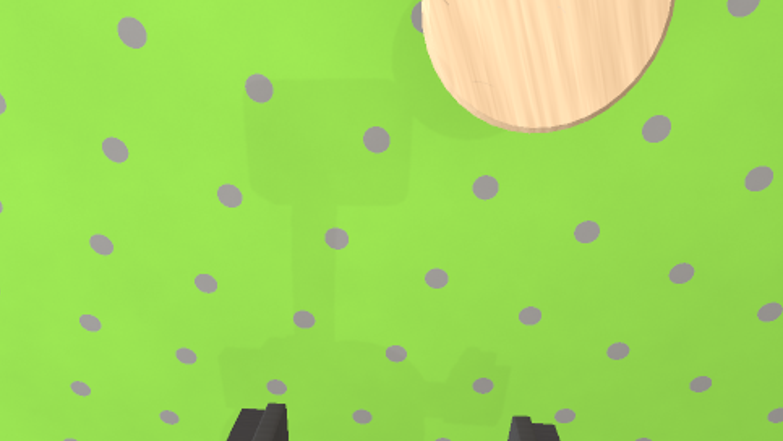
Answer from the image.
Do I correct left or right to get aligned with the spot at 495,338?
Right.

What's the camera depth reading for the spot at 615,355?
177 millimetres.

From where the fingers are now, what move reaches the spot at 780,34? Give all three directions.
Right 113 millimetres; up 112 millimetres; forward 43 millimetres.

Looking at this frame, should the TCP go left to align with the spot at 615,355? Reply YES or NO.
NO.

